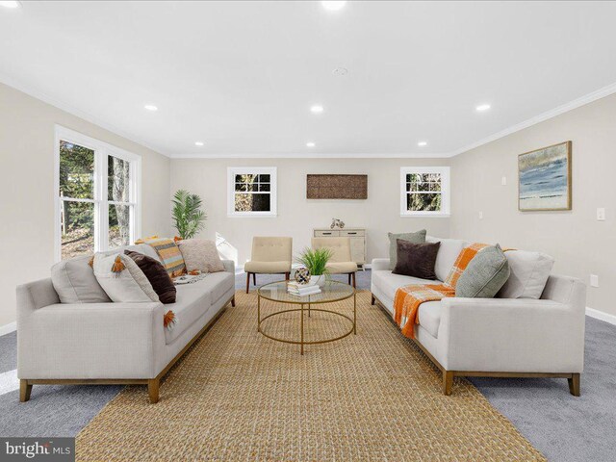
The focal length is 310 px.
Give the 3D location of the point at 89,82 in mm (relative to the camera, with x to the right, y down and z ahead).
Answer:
(-2195, -1497, 3088)

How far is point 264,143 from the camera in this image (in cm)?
566

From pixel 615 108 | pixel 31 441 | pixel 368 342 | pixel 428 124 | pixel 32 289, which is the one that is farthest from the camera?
pixel 428 124

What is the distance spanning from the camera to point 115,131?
4723 mm

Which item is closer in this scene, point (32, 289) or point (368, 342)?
point (32, 289)

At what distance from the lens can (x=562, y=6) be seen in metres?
1.96

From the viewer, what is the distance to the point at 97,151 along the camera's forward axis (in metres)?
4.47

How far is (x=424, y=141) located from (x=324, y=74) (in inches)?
127

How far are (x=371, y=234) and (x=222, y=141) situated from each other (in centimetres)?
351

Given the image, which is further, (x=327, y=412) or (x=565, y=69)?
(x=565, y=69)

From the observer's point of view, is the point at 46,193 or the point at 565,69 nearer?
the point at 565,69

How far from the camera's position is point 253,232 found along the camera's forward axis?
657 cm

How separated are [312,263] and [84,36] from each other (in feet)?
8.42

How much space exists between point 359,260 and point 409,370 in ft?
13.4

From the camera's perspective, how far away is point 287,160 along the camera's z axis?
6562mm

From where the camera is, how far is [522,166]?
4.44m

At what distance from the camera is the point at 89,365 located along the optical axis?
180 cm

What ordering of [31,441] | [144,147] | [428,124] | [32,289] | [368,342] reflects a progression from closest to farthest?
[31,441] → [32,289] → [368,342] → [428,124] → [144,147]

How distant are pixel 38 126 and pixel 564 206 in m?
6.16

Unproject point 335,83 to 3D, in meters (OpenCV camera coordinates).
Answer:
(0.28, -1.49, 3.09)

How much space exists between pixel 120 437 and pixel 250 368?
873 mm

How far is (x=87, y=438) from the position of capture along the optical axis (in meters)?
1.52

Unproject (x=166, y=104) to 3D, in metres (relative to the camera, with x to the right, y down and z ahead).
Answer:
(-1.71, -1.52, 3.69)
